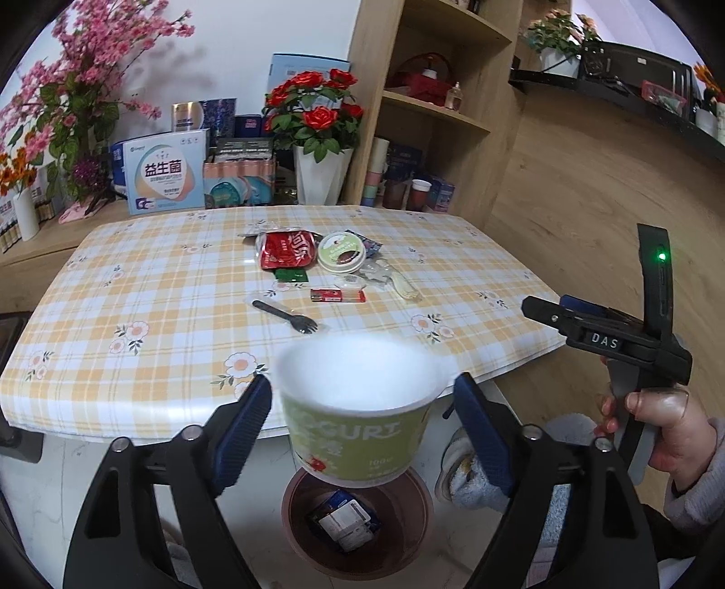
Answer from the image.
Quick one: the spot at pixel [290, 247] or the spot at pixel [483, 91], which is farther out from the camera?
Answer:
spot at pixel [483, 91]
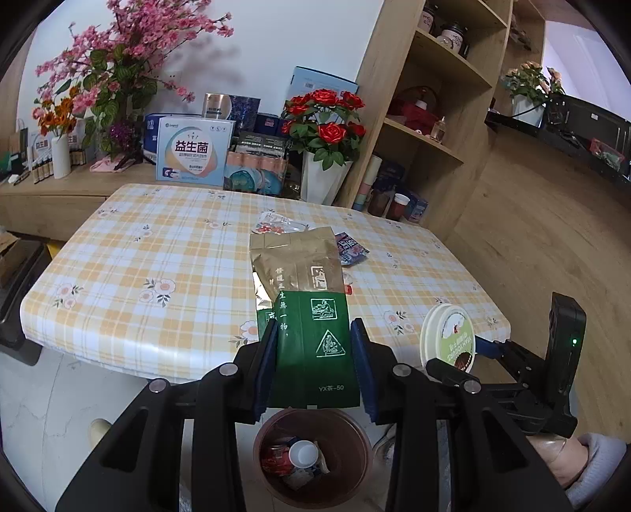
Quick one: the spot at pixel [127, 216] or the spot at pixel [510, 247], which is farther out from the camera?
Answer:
spot at pixel [510, 247]
